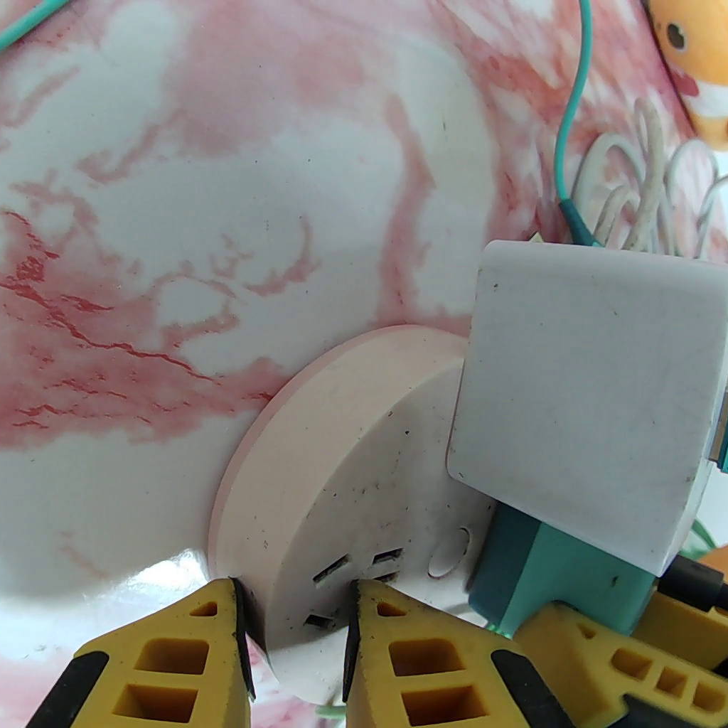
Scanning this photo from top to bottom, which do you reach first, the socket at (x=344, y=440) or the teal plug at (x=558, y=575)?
the socket
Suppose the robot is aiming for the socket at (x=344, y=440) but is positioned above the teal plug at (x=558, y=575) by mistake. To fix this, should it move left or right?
left
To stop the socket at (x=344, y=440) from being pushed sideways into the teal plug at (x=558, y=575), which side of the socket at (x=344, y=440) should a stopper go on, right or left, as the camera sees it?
right
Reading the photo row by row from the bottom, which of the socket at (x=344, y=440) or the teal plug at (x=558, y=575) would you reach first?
the teal plug
